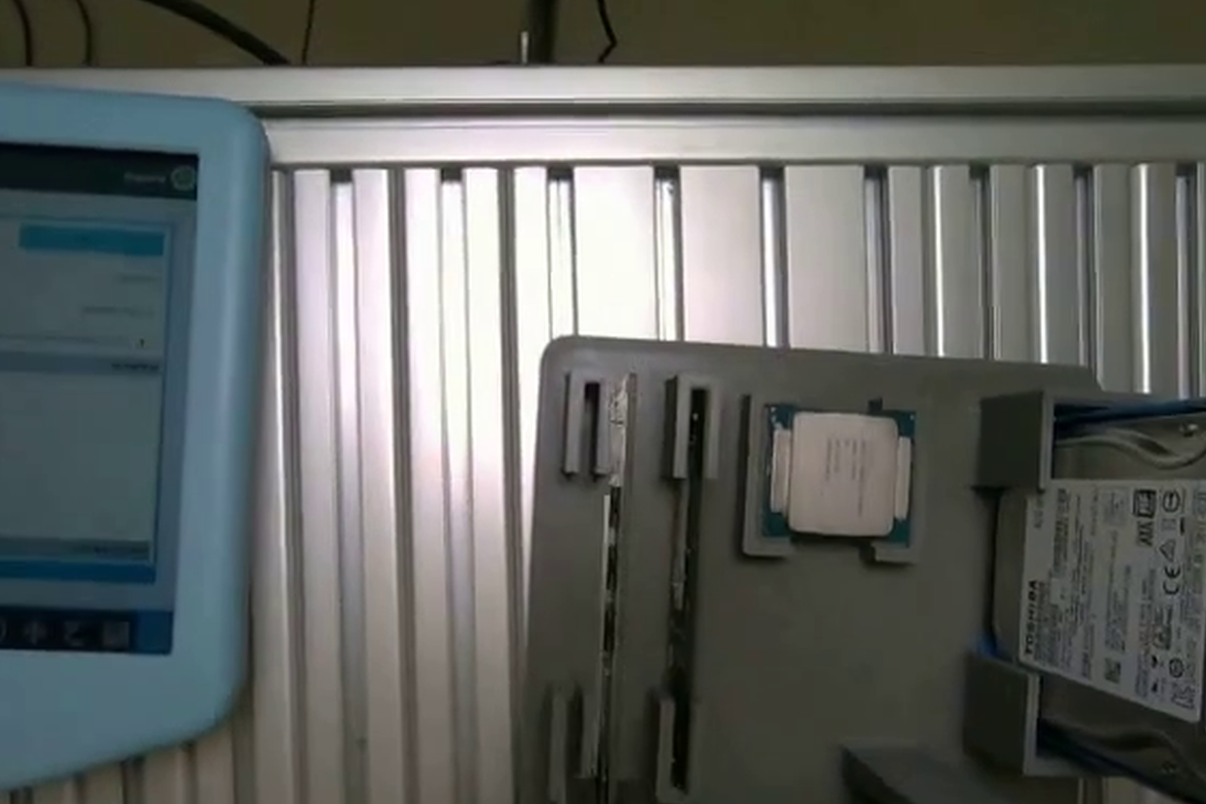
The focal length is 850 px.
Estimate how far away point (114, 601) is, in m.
0.272
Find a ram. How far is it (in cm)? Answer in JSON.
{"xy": [609, 674], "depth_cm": 29.5}
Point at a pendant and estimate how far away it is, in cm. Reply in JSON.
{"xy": [26, 438], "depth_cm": 27.3}
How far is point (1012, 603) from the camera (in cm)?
29.2
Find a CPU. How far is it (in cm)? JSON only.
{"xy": [836, 472], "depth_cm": 29.4}
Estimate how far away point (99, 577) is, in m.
0.272
